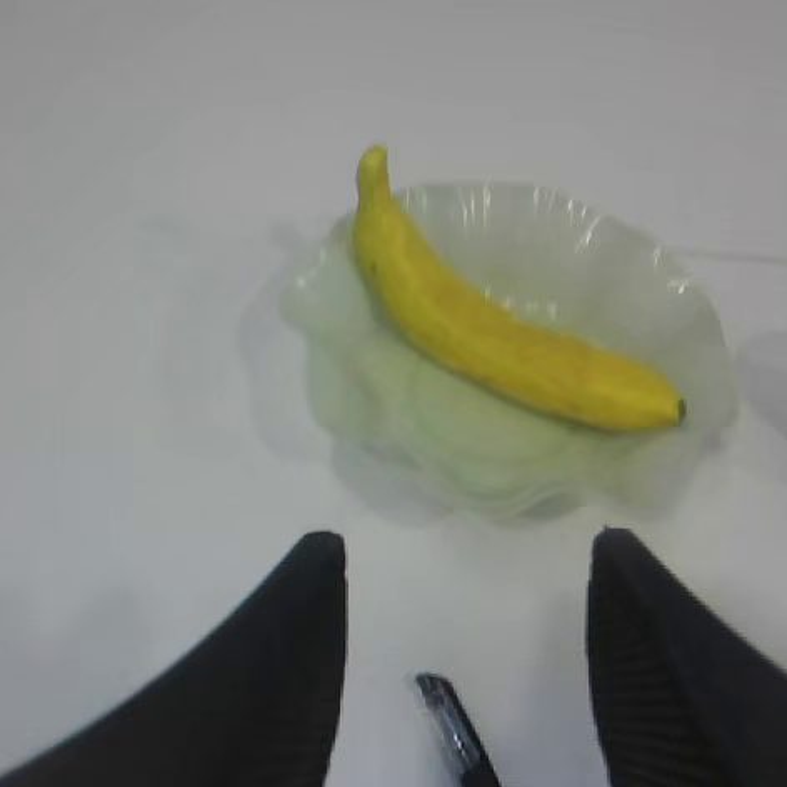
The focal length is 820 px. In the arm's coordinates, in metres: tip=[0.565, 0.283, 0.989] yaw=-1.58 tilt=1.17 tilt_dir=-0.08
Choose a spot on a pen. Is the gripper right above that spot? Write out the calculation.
Pen: pixel (462, 746)
Where the gripper would land: below the image
Error right in the image ≈ 0.036 m
Error up in the image ≈ 0.059 m
Image right, in the arm's axes = (cos(yaw), sin(yaw)) = (cos(-1.58), sin(-1.58)) = (-0.009, -1.000)
Image up, in the arm's axes = (-sin(yaw), cos(yaw)) = (1.000, -0.009)
Move = error right * image right + error up * image up = 0.036 * (-0.009, -1.000) + 0.059 * (1.000, -0.009) = (0.059, -0.037) m
Goal = tip + move = (0.565, 0.283) + (0.059, -0.037) = (0.624, 0.246) m
Length of the move = sqrt(0.059^2 + (-0.037)^2) = 0.070 m
Lined up (within 0.02 m)? 0.070 >= 0.02, so no
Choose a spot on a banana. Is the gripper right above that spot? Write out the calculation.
Banana: pixel (556, 374)
Where the gripper would land: below the image
Error right in the image ≈ 0.076 m
Error up in the image ≈ 0.229 m
Image right, in the arm's axes = (cos(yaw), sin(yaw)) = (cos(-1.58), sin(-1.58)) = (-0.009, -1.000)
Image up, in the arm's axes = (-sin(yaw), cos(yaw)) = (1.000, -0.009)
Move = error right * image right + error up * image up = 0.076 * (-0.009, -1.000) + 0.229 * (1.000, -0.009) = (0.228, -0.078) m
Goal = tip + move = (0.565, 0.283) + (0.228, -0.078) = (0.793, 0.205) m
Length of the move = sqrt(0.228^2 + (-0.078)^2) = 0.241 m
Lined up (within 0.02 m)? 0.241 >= 0.02, so no
